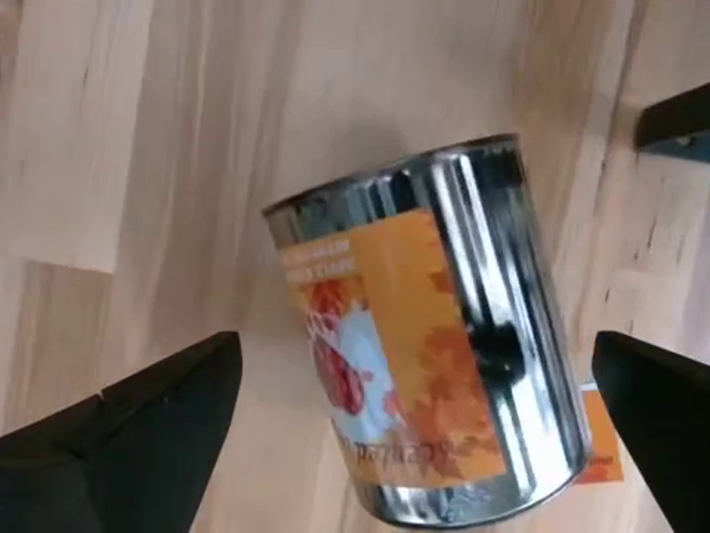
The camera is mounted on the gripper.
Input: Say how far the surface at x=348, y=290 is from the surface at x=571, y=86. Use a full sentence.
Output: Between the surface at x=348, y=290 and the surface at x=571, y=86, the distance is 13.3 centimeters.
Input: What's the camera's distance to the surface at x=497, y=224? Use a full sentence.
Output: The surface at x=497, y=224 sits 11.0 centimeters from the camera.
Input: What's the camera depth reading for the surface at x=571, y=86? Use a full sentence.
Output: The surface at x=571, y=86 sits 18.2 centimeters from the camera.
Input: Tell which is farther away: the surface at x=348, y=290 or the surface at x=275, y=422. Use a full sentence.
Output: Depth comparison of the surface at x=348, y=290 and the surface at x=275, y=422: the farther is the surface at x=275, y=422.
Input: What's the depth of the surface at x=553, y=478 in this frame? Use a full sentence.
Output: Along the camera's viewing axis, the surface at x=553, y=478 is 11.6 centimeters out.
